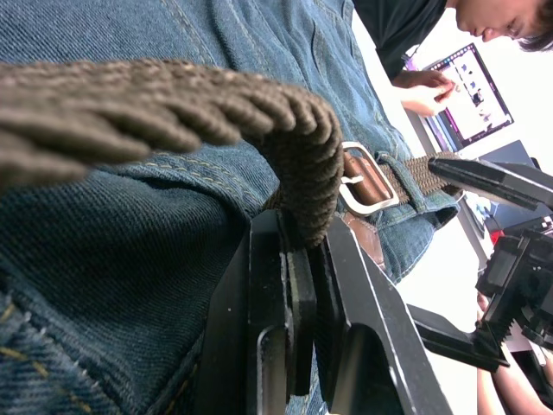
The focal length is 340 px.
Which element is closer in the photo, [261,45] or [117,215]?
[117,215]

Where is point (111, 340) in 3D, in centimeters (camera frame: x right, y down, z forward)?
(-3.3, 2.7, 6.8)

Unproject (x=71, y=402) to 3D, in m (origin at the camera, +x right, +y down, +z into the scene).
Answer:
(-0.036, 0.034, 0.058)

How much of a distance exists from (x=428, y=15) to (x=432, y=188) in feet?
2.625

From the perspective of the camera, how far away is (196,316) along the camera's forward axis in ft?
0.271

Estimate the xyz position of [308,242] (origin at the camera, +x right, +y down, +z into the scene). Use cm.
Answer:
(0.7, 0.8, 7.3)

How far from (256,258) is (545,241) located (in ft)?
0.558

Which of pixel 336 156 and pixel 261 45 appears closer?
pixel 336 156

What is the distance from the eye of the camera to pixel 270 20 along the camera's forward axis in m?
0.207

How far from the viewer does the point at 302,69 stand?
8.58 inches

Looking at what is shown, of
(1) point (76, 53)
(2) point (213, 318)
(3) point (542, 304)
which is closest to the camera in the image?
(2) point (213, 318)

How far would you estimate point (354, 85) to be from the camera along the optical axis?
0.305 metres

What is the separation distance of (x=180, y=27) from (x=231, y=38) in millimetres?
29

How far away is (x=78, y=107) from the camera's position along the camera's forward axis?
0.041 m

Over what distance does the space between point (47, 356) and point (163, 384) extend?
2.4 cm

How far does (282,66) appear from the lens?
0.180 metres

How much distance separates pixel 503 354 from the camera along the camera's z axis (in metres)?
0.163

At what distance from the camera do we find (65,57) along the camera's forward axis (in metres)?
0.087

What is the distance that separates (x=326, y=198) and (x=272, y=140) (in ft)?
0.050

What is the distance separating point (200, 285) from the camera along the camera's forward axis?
0.285 feet

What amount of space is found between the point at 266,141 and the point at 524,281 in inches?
6.84

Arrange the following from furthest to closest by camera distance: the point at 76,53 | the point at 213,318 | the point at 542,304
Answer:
the point at 542,304 > the point at 76,53 > the point at 213,318

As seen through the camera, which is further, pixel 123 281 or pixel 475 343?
pixel 475 343
